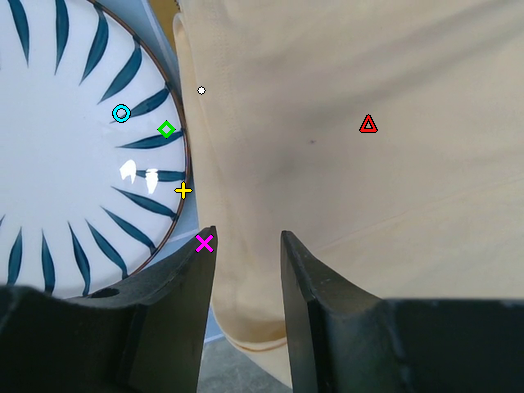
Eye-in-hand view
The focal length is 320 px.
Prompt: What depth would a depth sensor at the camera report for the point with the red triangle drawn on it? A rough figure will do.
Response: 21 centimetres.

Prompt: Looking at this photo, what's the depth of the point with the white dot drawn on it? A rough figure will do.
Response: About 21 centimetres.

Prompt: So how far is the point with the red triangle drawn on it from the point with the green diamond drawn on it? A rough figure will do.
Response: They're about 13 centimetres apart.

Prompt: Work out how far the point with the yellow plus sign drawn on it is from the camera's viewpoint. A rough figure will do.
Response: Maybe 21 centimetres.

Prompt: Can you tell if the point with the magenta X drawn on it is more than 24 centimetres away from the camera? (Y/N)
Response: N

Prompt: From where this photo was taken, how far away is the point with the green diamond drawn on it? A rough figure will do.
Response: The camera is 21 centimetres from the point with the green diamond drawn on it.

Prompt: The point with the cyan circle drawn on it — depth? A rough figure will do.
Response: Its depth is about 20 centimetres.

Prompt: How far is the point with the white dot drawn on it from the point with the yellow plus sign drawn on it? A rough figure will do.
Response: About 7 centimetres.

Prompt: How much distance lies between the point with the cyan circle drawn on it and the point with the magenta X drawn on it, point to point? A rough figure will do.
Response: Approximately 13 centimetres.

